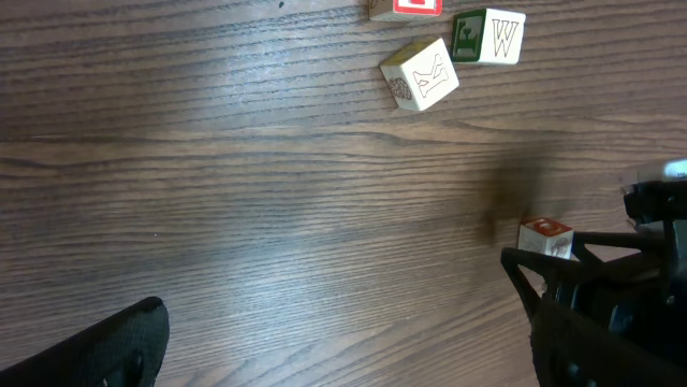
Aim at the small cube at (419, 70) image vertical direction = up
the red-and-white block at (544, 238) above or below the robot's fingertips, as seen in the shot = above
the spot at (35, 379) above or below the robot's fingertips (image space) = below
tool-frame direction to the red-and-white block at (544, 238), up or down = down
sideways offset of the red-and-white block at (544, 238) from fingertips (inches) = right 6.4
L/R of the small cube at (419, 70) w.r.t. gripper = right
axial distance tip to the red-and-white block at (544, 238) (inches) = 6.6
